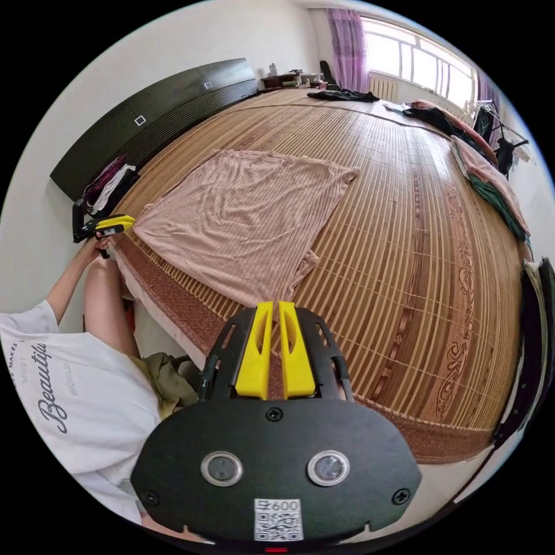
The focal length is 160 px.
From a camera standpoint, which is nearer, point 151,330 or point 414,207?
point 414,207

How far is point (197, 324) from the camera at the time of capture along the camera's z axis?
255 millimetres

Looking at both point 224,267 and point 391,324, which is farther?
point 224,267

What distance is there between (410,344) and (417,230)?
0.689ft

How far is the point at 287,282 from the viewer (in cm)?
24.4

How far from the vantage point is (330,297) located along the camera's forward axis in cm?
22.8

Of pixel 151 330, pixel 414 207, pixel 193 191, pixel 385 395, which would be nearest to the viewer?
pixel 385 395

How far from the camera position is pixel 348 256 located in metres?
0.245

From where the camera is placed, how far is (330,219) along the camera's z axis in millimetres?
278

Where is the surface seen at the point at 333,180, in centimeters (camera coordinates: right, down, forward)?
(12.2, -22.8, 30.6)

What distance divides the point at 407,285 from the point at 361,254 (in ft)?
0.297

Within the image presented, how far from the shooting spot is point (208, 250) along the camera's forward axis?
0.981ft

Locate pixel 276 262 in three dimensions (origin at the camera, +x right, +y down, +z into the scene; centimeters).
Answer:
(-0.2, -3.4, 26.1)

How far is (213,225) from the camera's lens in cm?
31.9

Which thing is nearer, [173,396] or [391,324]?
[391,324]

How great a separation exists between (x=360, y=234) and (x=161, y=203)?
55.8 cm

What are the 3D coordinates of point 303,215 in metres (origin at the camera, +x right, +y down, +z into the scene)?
(0.048, -0.126, 0.285)

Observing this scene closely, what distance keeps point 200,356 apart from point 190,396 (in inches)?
13.43

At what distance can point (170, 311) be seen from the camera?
27.4 centimetres

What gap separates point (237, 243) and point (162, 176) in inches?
23.69

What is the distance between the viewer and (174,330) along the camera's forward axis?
0.917ft

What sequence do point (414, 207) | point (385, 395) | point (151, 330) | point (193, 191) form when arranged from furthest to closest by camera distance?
1. point (151, 330)
2. point (193, 191)
3. point (414, 207)
4. point (385, 395)

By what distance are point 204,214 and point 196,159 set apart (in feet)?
1.278
